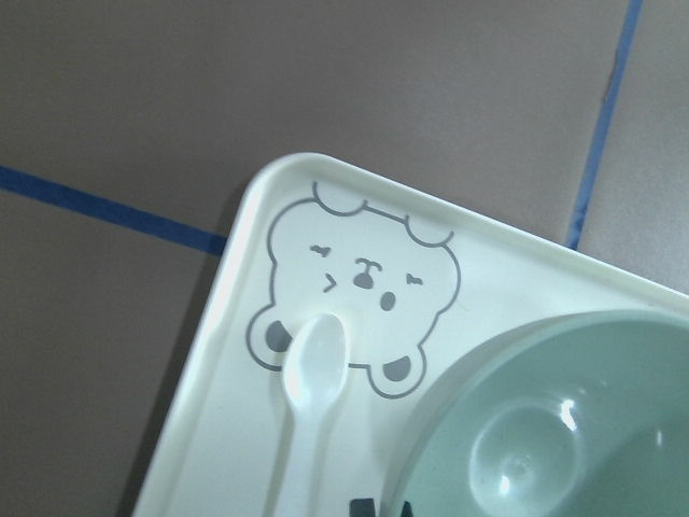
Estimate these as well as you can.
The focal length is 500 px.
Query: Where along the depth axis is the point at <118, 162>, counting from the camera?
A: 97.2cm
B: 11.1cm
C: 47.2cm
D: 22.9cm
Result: D
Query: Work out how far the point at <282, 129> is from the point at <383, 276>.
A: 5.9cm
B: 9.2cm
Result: B
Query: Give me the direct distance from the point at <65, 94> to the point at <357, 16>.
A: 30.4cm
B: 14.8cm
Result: B
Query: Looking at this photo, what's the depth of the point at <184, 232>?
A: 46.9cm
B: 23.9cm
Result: B
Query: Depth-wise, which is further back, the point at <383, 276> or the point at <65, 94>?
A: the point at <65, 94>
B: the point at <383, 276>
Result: B
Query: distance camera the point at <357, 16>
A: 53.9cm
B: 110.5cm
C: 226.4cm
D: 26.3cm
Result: D
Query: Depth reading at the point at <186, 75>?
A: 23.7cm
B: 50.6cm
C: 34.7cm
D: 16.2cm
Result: A
